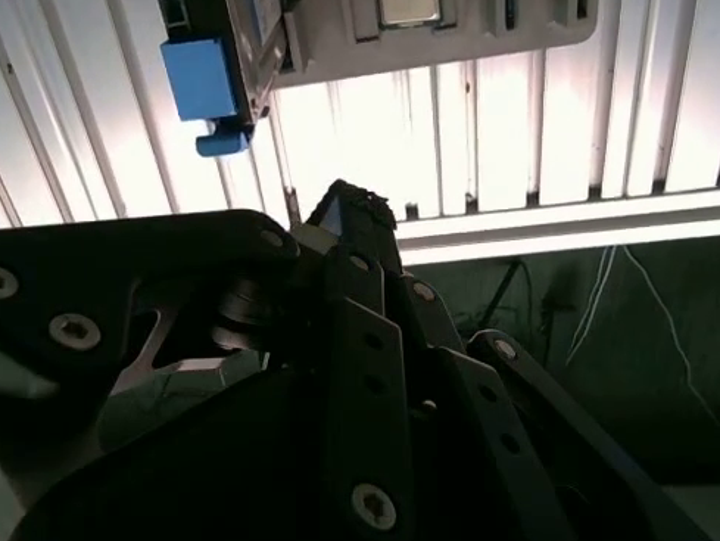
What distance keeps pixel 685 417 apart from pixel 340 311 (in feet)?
6.168

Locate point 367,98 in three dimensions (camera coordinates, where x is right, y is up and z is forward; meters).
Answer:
(0.004, 0.105, 0.356)

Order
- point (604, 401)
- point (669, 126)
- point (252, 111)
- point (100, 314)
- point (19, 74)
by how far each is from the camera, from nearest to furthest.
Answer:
1. point (100, 314)
2. point (252, 111)
3. point (19, 74)
4. point (669, 126)
5. point (604, 401)

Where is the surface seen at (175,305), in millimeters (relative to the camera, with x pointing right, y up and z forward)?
(-31, -6, 95)

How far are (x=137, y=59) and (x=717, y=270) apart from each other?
1.476 metres

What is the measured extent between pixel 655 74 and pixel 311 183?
0.217 metres

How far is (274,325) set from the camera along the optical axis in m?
0.109

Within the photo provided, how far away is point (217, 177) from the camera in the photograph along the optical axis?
384 millimetres

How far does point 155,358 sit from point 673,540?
0.272 feet

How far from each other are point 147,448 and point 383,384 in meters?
0.034

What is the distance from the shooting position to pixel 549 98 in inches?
14.12

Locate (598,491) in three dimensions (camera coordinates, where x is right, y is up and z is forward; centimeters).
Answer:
(3.8, -3.5, 9.7)

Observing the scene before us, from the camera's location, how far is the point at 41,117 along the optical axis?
358 millimetres

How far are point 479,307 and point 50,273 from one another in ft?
4.761

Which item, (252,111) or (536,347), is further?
(536,347)

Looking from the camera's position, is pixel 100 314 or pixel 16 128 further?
pixel 16 128

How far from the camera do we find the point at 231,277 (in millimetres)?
101

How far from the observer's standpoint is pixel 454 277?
1437 mm

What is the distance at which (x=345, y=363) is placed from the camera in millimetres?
86

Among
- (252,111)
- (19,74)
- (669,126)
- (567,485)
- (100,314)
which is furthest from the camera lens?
(669,126)

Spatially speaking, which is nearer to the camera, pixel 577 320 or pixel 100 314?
pixel 100 314

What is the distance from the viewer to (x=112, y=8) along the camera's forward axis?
1.062 ft

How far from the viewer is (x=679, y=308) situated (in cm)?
149.6
